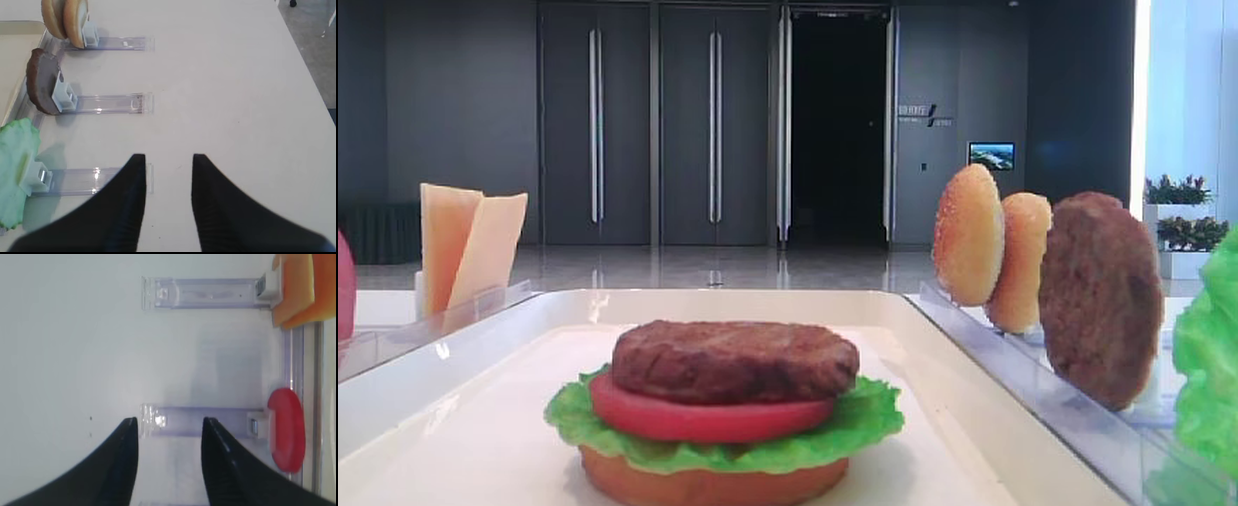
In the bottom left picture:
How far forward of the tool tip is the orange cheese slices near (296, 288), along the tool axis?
Roughly 14.5 centimeters.
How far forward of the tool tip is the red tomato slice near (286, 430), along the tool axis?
Roughly 10.3 centimeters.
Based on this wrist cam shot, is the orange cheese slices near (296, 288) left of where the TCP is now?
No.
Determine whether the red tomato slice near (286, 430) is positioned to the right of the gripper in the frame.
Yes.
